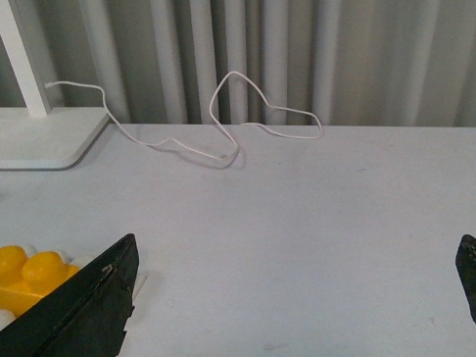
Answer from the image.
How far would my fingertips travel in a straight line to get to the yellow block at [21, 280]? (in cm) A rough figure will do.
27 centimetres.
